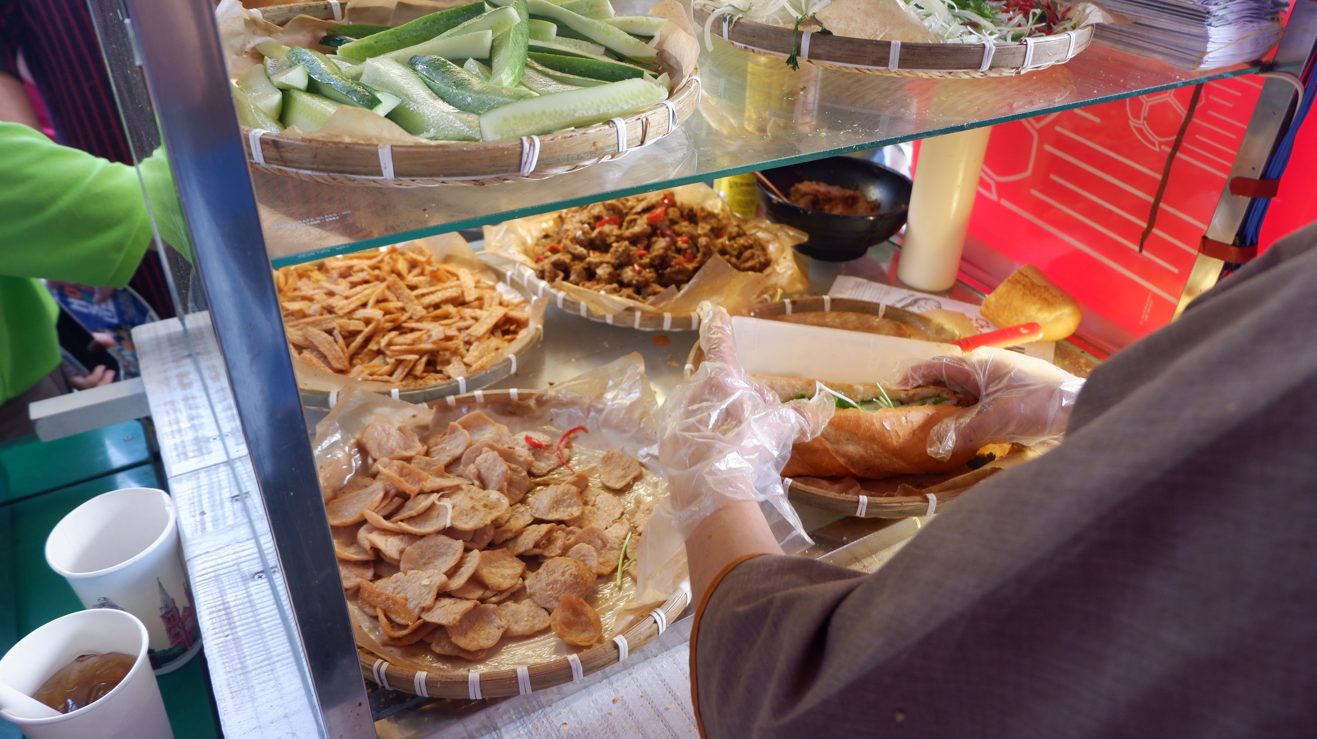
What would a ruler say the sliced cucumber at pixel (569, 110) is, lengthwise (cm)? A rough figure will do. I'd guess 12 cm.
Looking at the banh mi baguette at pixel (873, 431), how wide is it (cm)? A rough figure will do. Around 9 cm across.
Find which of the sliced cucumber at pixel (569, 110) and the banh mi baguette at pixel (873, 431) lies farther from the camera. It's the banh mi baguette.
